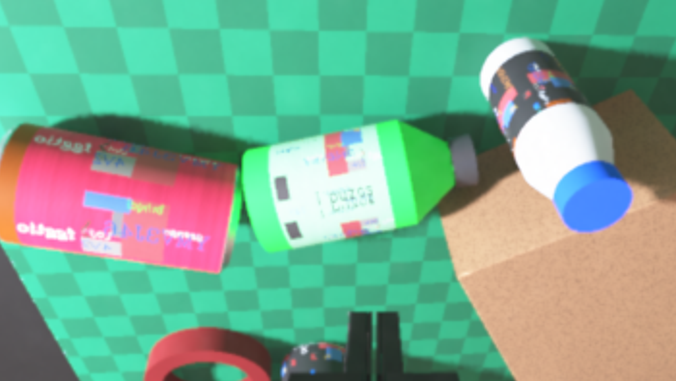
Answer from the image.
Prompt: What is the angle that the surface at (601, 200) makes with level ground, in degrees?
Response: 0°

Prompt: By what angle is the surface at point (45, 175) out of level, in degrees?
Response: 53°

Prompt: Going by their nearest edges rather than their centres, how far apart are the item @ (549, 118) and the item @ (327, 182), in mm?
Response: 18 mm

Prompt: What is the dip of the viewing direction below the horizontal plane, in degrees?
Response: 51°

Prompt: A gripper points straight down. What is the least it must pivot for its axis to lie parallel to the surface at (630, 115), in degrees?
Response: 0°

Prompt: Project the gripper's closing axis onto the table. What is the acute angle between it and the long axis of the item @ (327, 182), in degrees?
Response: 10°

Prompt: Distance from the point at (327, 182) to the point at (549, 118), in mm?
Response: 118 mm

